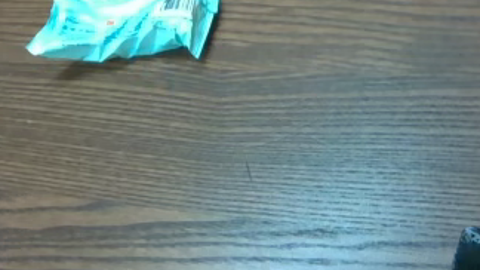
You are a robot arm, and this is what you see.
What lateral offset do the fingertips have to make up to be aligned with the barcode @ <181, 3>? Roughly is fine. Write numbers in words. One inch to the left.
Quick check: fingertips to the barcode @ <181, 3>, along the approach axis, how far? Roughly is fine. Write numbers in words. Nine inches.
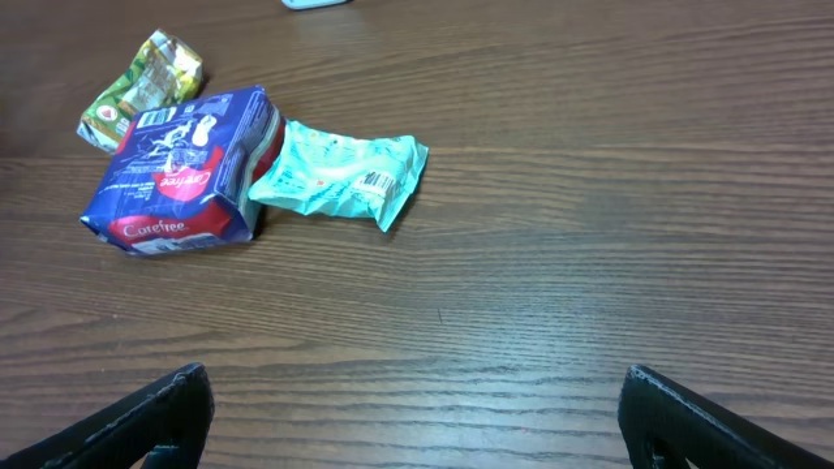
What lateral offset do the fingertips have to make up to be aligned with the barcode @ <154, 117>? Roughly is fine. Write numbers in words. Nine inches to the left.
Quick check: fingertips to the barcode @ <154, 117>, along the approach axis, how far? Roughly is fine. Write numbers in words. Eleven inches.
